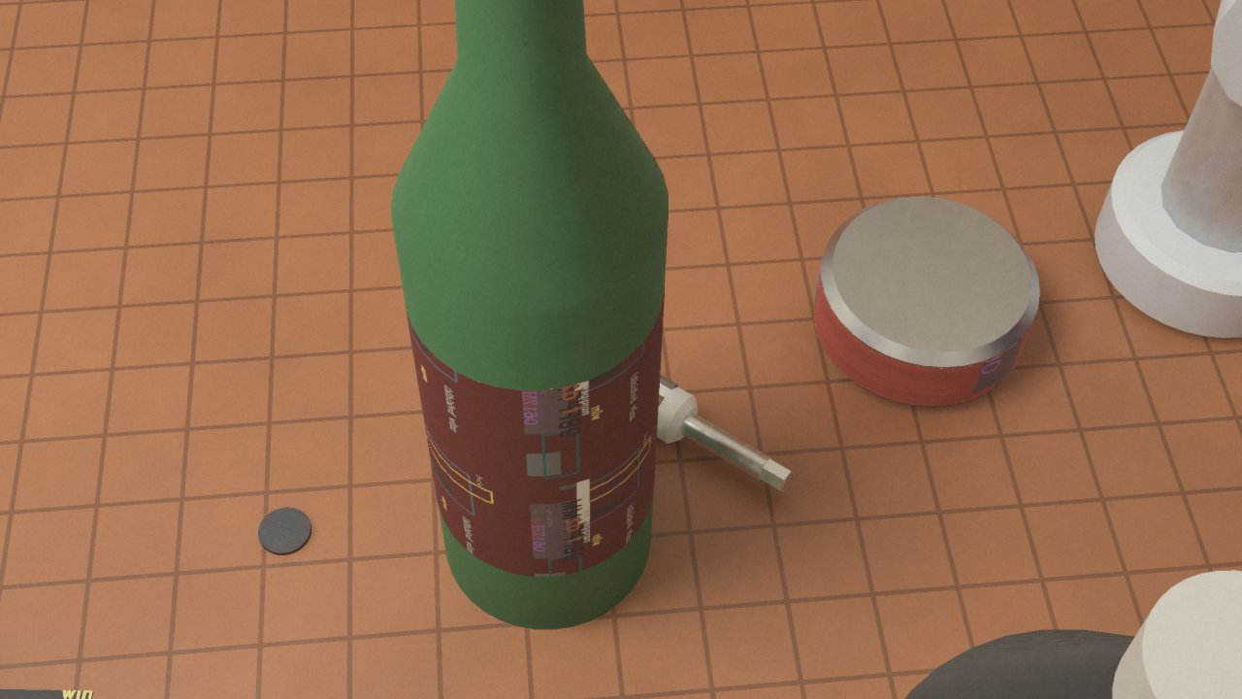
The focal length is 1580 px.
depth at the surface at column 1121, row 441 = 60.9 centimeters
straight-line distance the can at column 925, row 301 to the coin at column 284, row 531 = 25.6 centimeters
the surface at column 1121, row 441 / the surface at column 1121, row 270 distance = 7.5 centimeters
the surface at column 419, row 322 to the surface at column 1193, row 158 straight line = 32.8 centimeters
sensor-to-can at column 925, row 301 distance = 60.3 centimeters
more distant of the surface at column 778, row 175 / the coin at column 284, row 531 = The surface at column 778, row 175
farther of the surface at column 419, row 322 and the surface at column 126, row 225 = The surface at column 126, row 225
the surface at column 986, row 332 depth value = 59.5 centimeters
